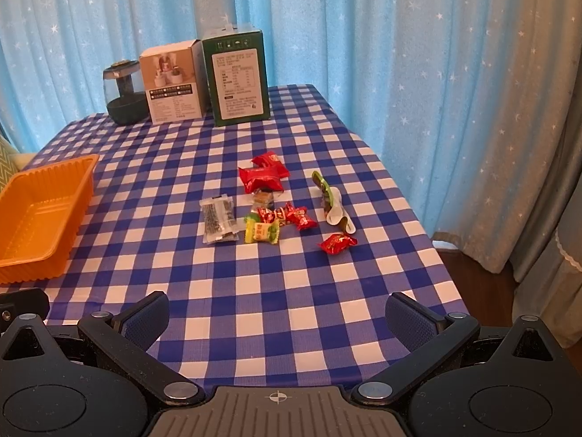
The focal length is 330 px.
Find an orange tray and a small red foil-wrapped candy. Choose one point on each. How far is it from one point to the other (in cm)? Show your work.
Orange tray: at (25, 235), depth ≈ 47.1 cm
Small red foil-wrapped candy: at (264, 177), depth ≈ 50.3 cm
Gap in the image plane ≈ 44.3 cm
Depth gap = 50.3 − 47.1 = 3.2 cm
Straight-line distance = √(gap in the image plane² + depth gap²) = √(44.3² + 3.2²) = 44.4 cm
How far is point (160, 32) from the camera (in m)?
0.926
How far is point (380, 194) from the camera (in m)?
0.491
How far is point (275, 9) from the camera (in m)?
0.814
